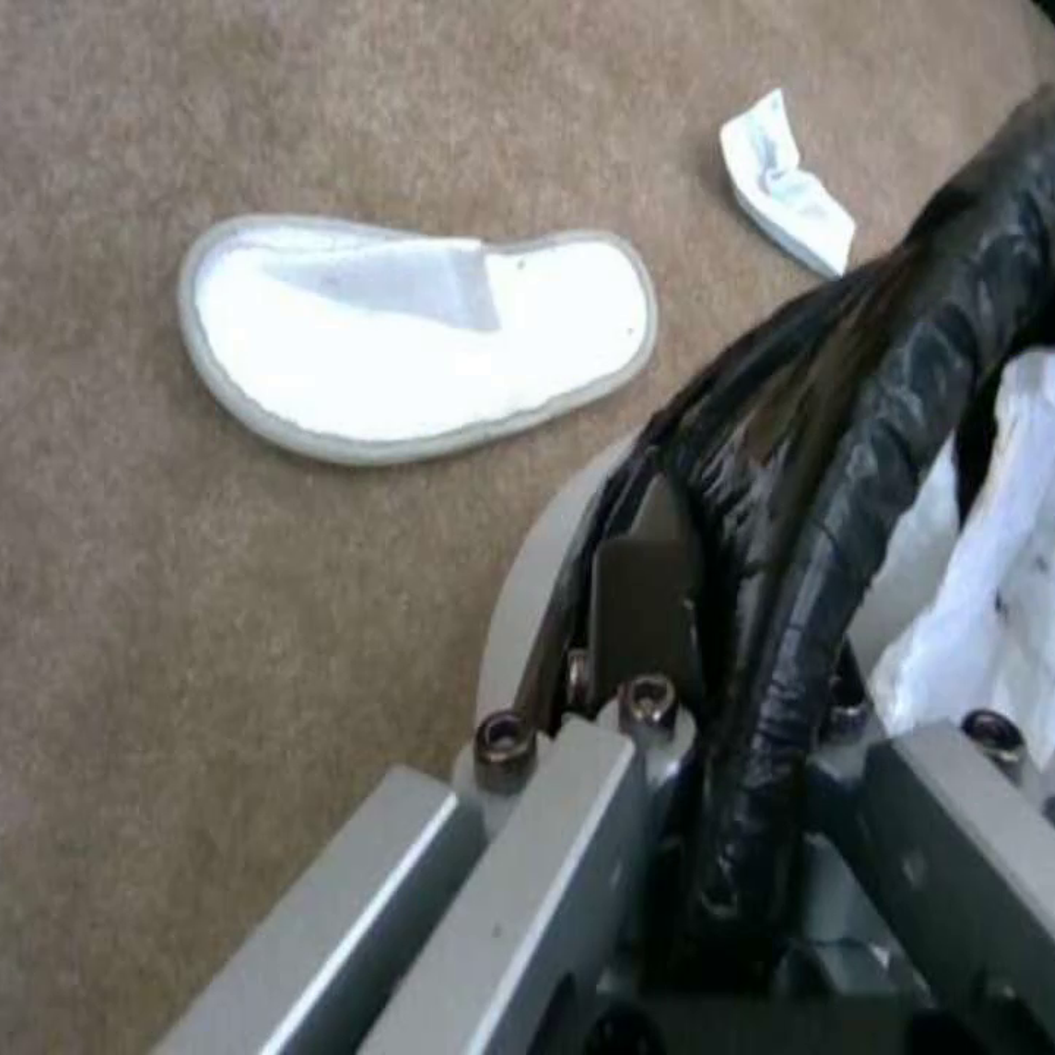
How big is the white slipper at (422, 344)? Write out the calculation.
Real size: about 25.5 cm
Edges: (184, 333), (648, 356)
Size in the image = sqrt((648 - 184)^2 + (356 - 333)^2) = 465 px
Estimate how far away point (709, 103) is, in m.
0.602
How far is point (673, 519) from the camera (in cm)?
12.4
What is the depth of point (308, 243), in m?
0.349
